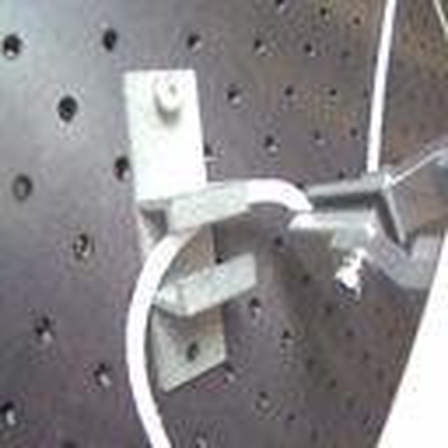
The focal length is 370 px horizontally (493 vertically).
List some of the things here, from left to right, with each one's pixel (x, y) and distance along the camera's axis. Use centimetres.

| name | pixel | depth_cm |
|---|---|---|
| silver screw | [166, 92] | 12.6 |
| metal bracket | [166, 131] | 13.2 |

